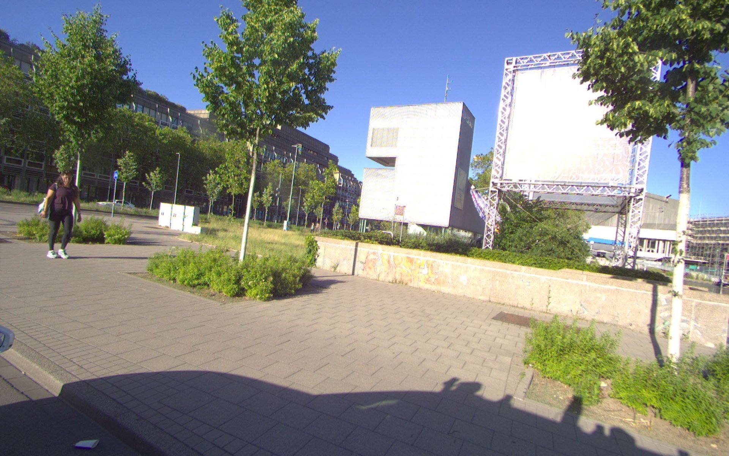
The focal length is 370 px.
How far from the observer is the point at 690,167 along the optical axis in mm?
4161

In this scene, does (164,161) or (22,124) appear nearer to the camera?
(22,124)

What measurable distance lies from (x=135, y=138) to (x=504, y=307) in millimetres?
70521

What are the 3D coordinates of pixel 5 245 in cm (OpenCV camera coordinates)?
(-839, 16, 871)

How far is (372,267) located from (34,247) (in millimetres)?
8070

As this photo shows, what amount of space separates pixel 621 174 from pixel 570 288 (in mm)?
7600

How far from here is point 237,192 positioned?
28.6 metres

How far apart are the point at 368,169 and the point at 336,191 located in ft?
14.2

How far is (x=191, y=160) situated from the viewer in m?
77.5

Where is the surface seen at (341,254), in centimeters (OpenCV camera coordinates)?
(-72, 46, 1092)

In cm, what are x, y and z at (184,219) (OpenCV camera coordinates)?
(-1038, -104, 2142)

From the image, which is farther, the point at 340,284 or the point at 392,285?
the point at 392,285

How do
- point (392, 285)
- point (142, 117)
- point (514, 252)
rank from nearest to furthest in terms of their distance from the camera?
point (392, 285) → point (514, 252) → point (142, 117)

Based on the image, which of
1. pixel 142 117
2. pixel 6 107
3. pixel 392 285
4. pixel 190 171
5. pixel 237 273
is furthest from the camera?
pixel 190 171

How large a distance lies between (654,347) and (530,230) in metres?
9.70

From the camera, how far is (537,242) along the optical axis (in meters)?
14.8

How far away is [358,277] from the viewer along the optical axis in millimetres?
10338

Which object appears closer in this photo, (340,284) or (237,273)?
(237,273)

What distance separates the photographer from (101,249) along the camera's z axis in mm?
9630

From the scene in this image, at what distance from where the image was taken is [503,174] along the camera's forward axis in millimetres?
17805

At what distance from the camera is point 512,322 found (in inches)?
274

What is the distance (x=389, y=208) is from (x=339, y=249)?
26107mm

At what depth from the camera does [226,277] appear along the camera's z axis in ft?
20.7
